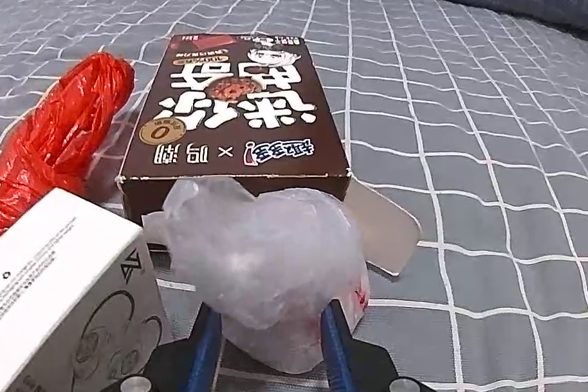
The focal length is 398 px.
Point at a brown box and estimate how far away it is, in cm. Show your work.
Location: (239, 119)
Opposite edges: (135, 130), (329, 109)
Apparent size = sqrt((329 - 135)**2 + (130 - 109)**2) = 195 px
Actual size ~ 9.0 cm
Distance = focal length * actual size / apparent size = 398 * 9.0 / 195 = 18.4 cm
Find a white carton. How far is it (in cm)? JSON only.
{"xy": [40, 299], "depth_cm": 8.7}
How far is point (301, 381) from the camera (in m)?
0.142
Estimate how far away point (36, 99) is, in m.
0.280
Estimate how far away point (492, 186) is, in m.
0.222
